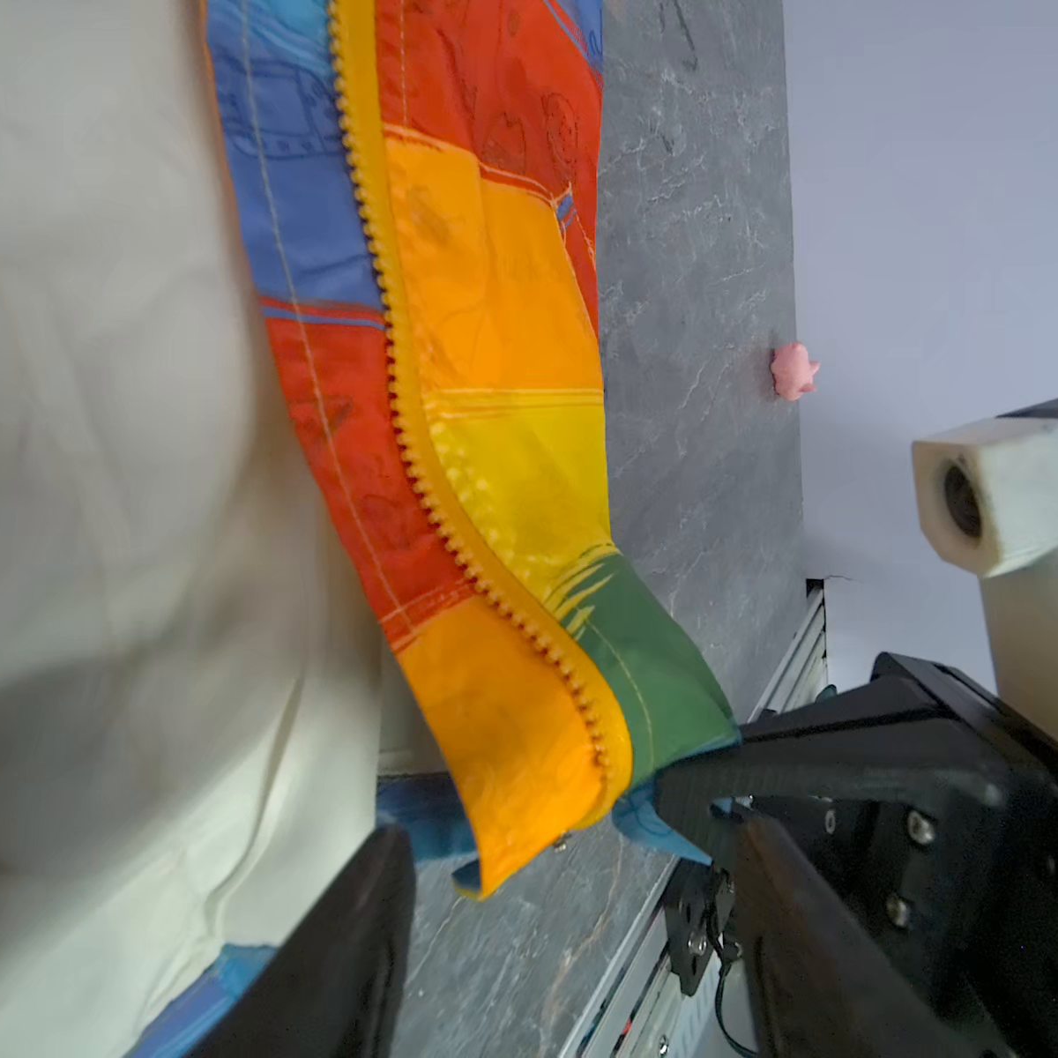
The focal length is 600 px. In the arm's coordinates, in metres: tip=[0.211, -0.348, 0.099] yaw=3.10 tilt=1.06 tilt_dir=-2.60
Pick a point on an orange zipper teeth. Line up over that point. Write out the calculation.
Orange zipper teeth: at (439, 501)
Where the gripper would land: (322, 781)
Offset right in the image ≈ 0.013 m
Offset up in the image ≈ 0.056 m
Image right, in the arm's axes = (cos(yaw), sin(yaw)) = (cos(3.10), sin(3.10)) = (-0.999, 0.042)
Image up, in the arm's axes = (-sin(yaw), cos(yaw)) = (-0.042, -0.999)
Move = offset right · image right + offset up · image up = 0.013 · (-0.999, 0.042) + 0.056 · (-0.042, -0.999) = (-0.015, -0.055) m
New position = tip + move = (0.211, -0.348) + (-0.015, -0.055) = (0.196, -0.403) m
Length of the move = √((-0.015)² + (-0.055)²) = 0.057 m
Lined up before moving (within 0.02 m)? 0.057 ≥ 0.02, so no
